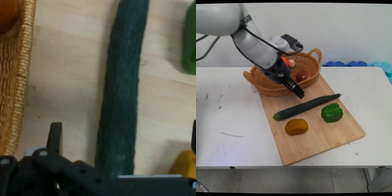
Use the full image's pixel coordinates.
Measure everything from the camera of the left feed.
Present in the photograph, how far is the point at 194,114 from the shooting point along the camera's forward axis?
13.26 inches

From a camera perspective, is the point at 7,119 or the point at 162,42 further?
the point at 162,42

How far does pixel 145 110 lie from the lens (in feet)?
1.079

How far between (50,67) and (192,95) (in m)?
0.162

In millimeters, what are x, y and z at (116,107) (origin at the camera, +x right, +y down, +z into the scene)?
(18, 9, 293)

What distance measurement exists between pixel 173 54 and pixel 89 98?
0.111 metres

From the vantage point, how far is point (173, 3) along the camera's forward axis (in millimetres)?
356

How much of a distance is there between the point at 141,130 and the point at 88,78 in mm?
81

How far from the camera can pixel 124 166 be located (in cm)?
27.9

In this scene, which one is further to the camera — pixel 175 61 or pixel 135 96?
pixel 175 61

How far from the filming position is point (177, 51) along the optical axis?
34.6 centimetres

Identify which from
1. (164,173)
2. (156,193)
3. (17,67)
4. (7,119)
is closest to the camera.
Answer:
(156,193)

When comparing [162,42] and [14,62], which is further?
[162,42]

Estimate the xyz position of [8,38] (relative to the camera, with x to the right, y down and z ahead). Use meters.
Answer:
(-0.093, -0.063, 0.303)

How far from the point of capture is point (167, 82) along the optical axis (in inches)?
13.31

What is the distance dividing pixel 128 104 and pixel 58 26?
120 mm

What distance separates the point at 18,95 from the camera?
23.3cm

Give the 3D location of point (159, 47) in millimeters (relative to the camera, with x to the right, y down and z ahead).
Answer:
(70, -58, 343)

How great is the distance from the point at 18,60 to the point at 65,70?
0.286 ft

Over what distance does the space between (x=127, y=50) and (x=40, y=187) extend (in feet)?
0.659

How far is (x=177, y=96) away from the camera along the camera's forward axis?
337 mm

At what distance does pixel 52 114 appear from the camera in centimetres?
31.2

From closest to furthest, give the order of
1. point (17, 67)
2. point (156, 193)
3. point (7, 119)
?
point (156, 193) < point (17, 67) < point (7, 119)
